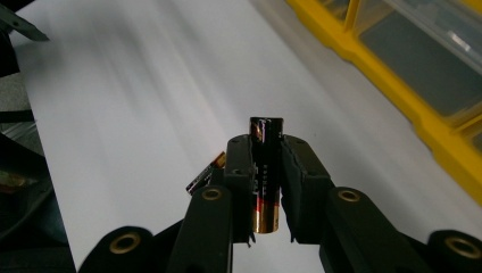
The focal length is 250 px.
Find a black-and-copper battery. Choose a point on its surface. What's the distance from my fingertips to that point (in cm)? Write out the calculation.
Where the fingertips would meet: at (260, 150), depth ≈ 11.2 cm
Black-and-copper battery: at (265, 126), depth ≈ 9.6 cm
Ahead = object depth − fingertip depth = 9.6 − 11.2 = -1.6 cm
Right of the fingertips ≈ 0.1 cm
Down from the fingertips ≈ -1.0 cm
Total distance = √(ahead² + right² + down²) = √((-1.6)² + 0.1² + (-1.0)²) = 1.9 cm
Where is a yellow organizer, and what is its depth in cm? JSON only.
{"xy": [408, 40], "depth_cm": 17.5}
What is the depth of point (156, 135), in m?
0.26
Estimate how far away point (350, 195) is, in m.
0.07
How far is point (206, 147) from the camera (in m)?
0.25
